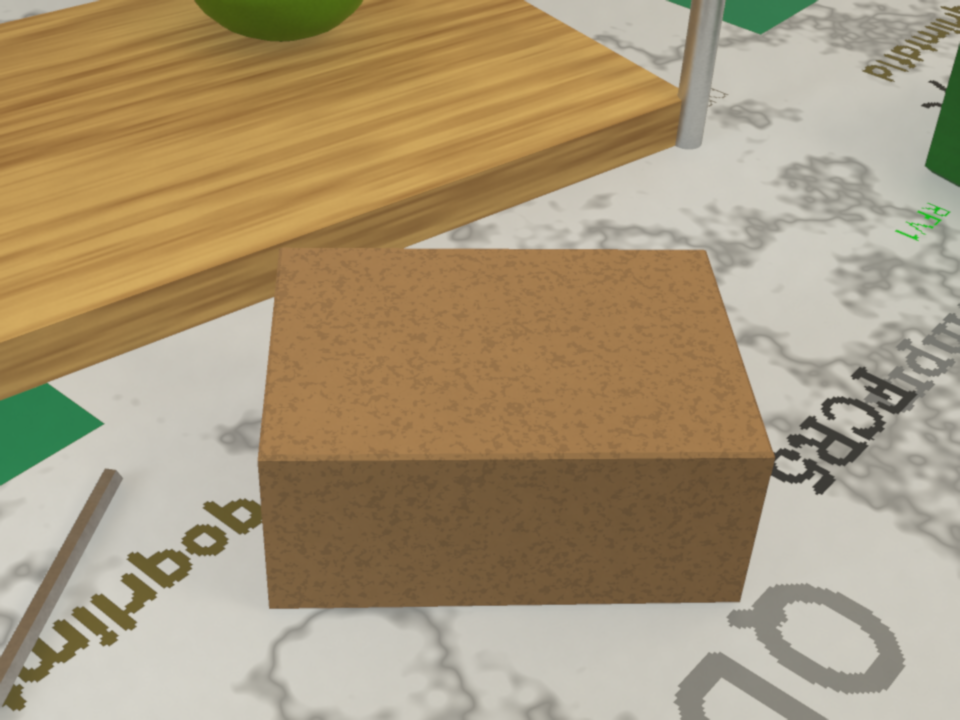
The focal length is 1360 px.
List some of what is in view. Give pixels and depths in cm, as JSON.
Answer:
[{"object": "box", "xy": [506, 430], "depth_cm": 25.4}]

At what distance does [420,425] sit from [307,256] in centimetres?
6.0

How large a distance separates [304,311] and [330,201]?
0.088 m

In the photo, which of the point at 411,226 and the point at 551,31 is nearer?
the point at 411,226

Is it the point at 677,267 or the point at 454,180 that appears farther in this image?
the point at 454,180

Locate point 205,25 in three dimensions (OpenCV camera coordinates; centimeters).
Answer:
(-8.9, -10.9, 44.2)

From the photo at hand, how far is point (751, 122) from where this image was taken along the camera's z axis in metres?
0.440

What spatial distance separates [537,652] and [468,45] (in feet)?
0.773

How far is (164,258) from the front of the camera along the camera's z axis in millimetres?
338

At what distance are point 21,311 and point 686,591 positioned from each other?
0.166 m

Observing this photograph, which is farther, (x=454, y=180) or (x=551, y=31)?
(x=551, y=31)

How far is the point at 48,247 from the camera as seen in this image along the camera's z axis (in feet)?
1.114

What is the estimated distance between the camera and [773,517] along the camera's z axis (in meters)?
0.299

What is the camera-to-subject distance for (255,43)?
434mm

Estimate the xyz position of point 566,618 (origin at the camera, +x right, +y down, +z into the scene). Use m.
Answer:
(0.017, 0.052, 0.273)

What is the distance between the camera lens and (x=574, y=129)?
399 mm

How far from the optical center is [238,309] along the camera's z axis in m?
0.349

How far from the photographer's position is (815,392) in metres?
0.333
